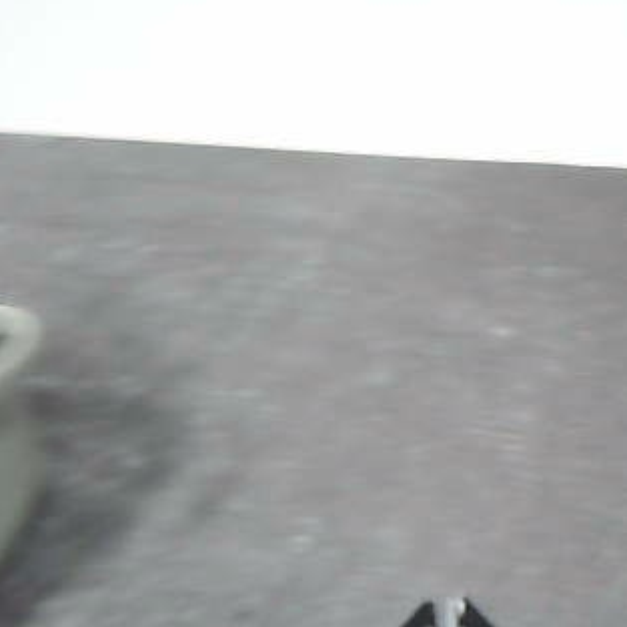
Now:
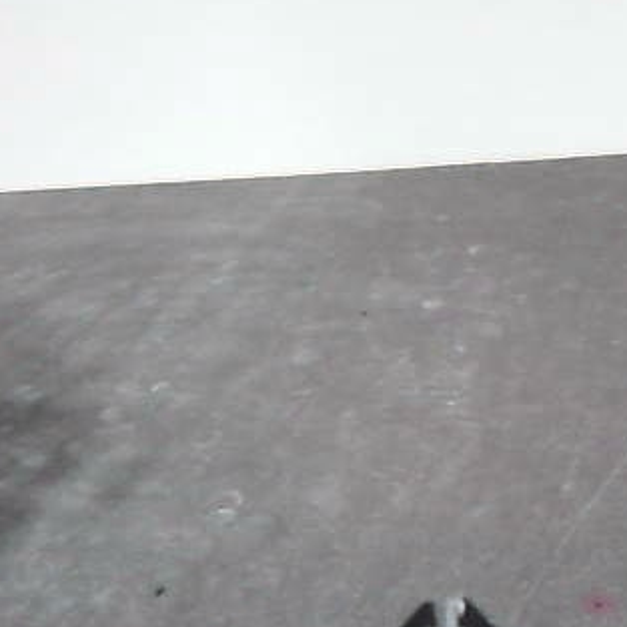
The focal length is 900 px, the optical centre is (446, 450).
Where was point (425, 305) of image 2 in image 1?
[496, 332]
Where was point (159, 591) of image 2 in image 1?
[243, 616]
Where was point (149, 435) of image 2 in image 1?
[236, 447]
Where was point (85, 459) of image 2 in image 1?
[180, 467]
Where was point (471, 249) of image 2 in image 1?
[544, 270]
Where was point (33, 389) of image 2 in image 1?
[132, 382]
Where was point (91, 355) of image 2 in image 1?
[183, 349]
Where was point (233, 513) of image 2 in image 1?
[311, 542]
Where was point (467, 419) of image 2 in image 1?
[525, 468]
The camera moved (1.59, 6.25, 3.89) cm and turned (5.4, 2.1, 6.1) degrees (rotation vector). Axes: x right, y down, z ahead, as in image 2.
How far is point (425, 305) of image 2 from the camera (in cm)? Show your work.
Same point in image 1: (496, 332)
Lens distortion: small
Without the rotation = (496, 332) rotated by (-5.4, -2.1, -6.1) degrees = (455, 415)
Parallax in y = 415 - 305 = 110 px
Pixels from centre = 415 - 450 = -35 px
Depth = (focal length * move down - pixels from centre * move ahead) / parallax = (900 * 6.25 - (-35) * 3.89) / 110 = (5625 - (-136.15)) / 110 = 5761.15 / 110 = 52.4 cm
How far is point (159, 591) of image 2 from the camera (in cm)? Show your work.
Same point in image 1: (243, 616)
Lens distortion: small
Without the rotation = (243, 616) rotated by (-5.4, -2.1, -6.1) degrees = (227, 731)
Parallax in y = 731 - 591 = 140 px
Pixels from centre = 731 - 450 = 281 px
Depth = (focal length * move down - pixels from centre * move ahead) / parallax = (900 * 6.25 - 281 * 3.89) / 140 = (5625 - 1093.09) / 140 = 4531.91 / 140 = 32.4 cm
